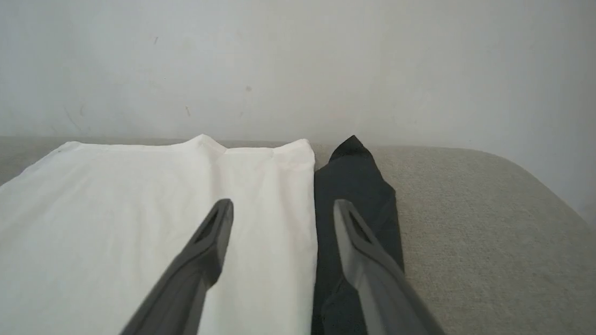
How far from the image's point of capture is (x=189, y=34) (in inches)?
16.89

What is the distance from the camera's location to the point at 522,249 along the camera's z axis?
0.25m

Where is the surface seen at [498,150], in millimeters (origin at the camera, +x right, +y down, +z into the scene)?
(411, -36, 554)

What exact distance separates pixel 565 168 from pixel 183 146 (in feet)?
2.53

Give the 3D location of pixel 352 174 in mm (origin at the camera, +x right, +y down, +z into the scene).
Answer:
(61, 7, 301)

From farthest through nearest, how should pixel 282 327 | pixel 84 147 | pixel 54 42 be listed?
1. pixel 54 42
2. pixel 84 147
3. pixel 282 327

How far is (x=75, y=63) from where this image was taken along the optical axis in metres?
0.46

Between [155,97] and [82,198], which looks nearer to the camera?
[82,198]

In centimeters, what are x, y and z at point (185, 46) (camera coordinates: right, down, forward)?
(-19.2, -20.7, 44.0)

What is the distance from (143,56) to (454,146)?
2.027 feet

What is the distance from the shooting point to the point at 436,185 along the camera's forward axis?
318 millimetres

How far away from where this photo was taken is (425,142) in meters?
0.55

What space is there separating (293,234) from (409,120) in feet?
1.28

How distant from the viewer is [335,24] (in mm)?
423

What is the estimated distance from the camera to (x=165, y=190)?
10.56 inches

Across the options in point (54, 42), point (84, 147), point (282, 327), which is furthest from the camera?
point (54, 42)

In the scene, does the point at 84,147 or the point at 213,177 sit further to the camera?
the point at 84,147

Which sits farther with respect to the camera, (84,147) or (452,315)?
(84,147)

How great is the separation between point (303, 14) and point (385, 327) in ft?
1.47

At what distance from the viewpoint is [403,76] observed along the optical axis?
0.47 meters

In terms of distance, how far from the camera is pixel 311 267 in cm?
20.3

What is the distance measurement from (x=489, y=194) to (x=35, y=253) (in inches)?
17.94

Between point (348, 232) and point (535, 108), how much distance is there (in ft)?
1.98
